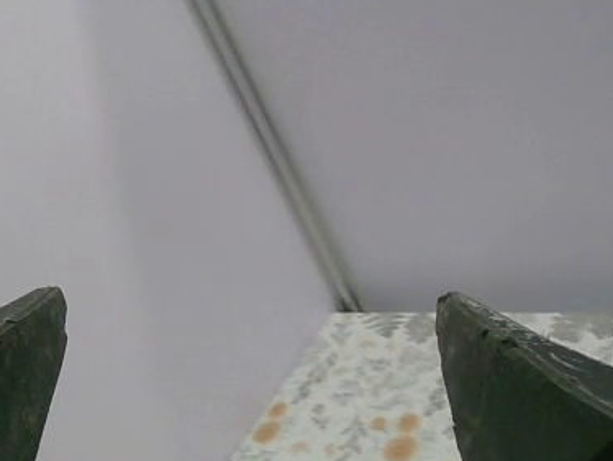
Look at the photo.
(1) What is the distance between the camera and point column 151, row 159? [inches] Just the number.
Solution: 31.1
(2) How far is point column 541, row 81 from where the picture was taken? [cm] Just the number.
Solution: 72.9
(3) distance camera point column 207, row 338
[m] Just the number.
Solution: 0.841
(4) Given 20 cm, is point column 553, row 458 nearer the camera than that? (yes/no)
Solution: Yes.
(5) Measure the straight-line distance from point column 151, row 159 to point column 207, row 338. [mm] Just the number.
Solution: 246
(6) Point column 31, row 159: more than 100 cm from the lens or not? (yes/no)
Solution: No.
